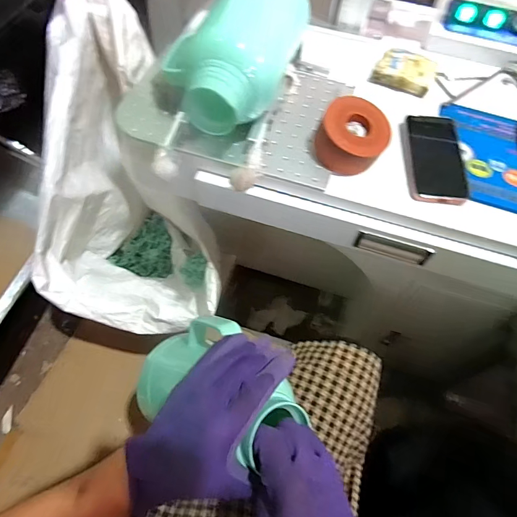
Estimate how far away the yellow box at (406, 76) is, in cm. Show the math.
Edges: (377, 62), (433, 81)
Real span across the view ~ 10.3 cm
Span in pixels = sqrt((433 - 377)**2 + (81 - 62)**2) = 59 px
Focal length ~ 370 px
Depth = focal length * real span / span in pixels = 370 * 10.3 / 59 = 64.6 cm
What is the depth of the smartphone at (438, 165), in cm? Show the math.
Edges: (428, 116), (441, 203)
Real span across the view ~ 13.3 cm
Span in pixels = sqrt((441 - 428)**2 + (203 - 116)**2) = 88 px
Depth = focal length * real span / span in pixels = 370 * 13.3 / 88 = 55.9 cm
